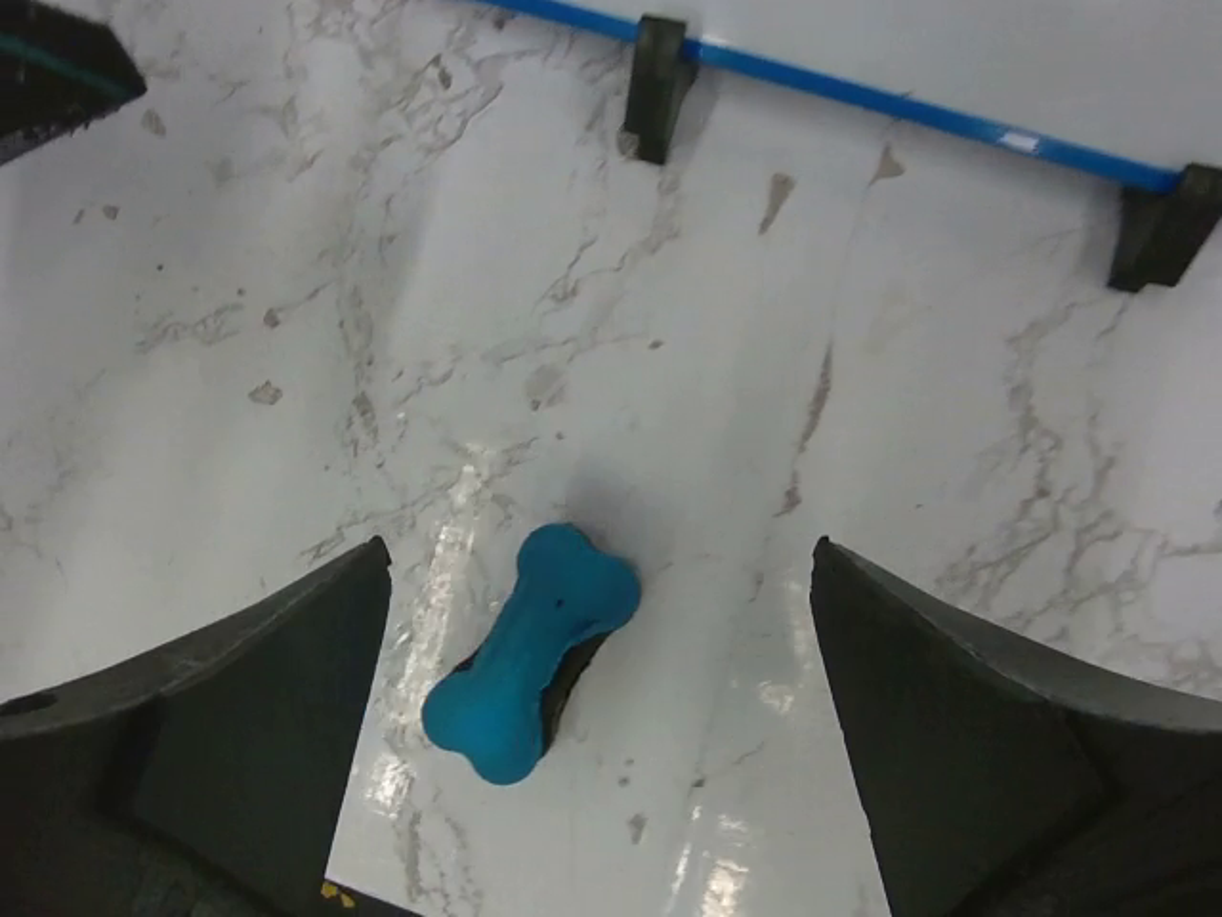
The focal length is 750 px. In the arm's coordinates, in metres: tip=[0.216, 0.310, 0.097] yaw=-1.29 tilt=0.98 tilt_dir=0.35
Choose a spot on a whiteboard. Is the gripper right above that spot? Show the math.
Whiteboard: pixel (1104, 86)
Spot straight below the gripper: (625, 558)
Gap right in the picture ≈ 0.129 m
Gap up in the picture ≈ 0.121 m
Picture right, in the arm's axes = (cos(yaw), sin(yaw)) = (cos(-1.29), sin(-1.29)) = (0.277, -0.961)
Picture up, in the arm's axes = (-sin(yaw), cos(yaw)) = (0.961, 0.277)
Move = gap right × picture right + gap up × picture up = 0.129 × (0.277, -0.961) + 0.121 × (0.961, 0.277) = (0.152, -0.090) m
Target = tip + move = (0.216, 0.310) + (0.152, -0.090) = (0.368, 0.220) m
Length of the move = √(0.152² + (-0.090)²) = 0.177 m
Lined up (within 0.02 m)? 0.177 ≥ 0.02, so no
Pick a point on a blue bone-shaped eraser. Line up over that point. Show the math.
Blue bone-shaped eraser: pixel (493, 711)
Spot straight below the gripper: (625, 558)
Gap right in the picture ≈ -0.033 m
Gap up in the picture ≈ -0.039 m
Picture right, in the arm's axes = (cos(yaw), sin(yaw)) = (cos(-1.29), sin(-1.29)) = (0.277, -0.961)
Picture up, in the arm's axes = (-sin(yaw), cos(yaw)) = (0.961, 0.277)
Move = gap right × picture right + gap up × picture up = -0.033 × (0.277, -0.961) + (-0.039) × (0.961, 0.277) = (-0.047, 0.021) m
Target = tip + move = (0.216, 0.310) + (-0.047, 0.021) = (0.169, 0.331) m
Length of the move = √((-0.047)² + 0.021²) = 0.051 m
Lined up before the move (within 0.02 m)? 0.051 ≥ 0.02, so no
